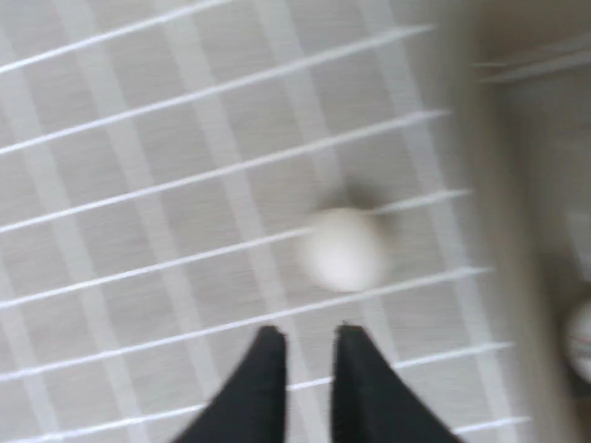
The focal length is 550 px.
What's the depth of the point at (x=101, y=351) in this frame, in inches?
11.5

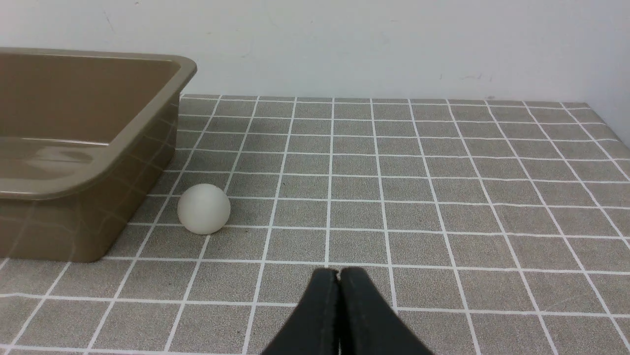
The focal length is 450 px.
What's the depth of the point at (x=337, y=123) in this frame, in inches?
20.9

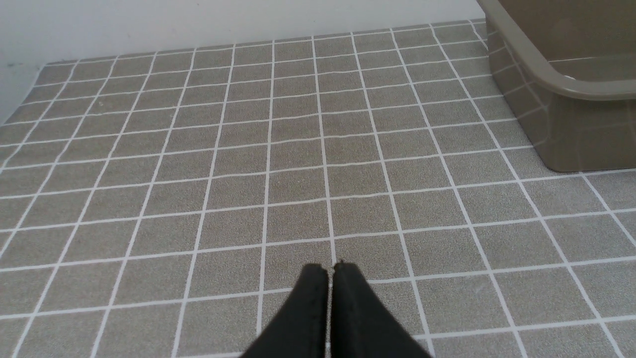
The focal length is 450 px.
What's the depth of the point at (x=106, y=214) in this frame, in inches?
13.0

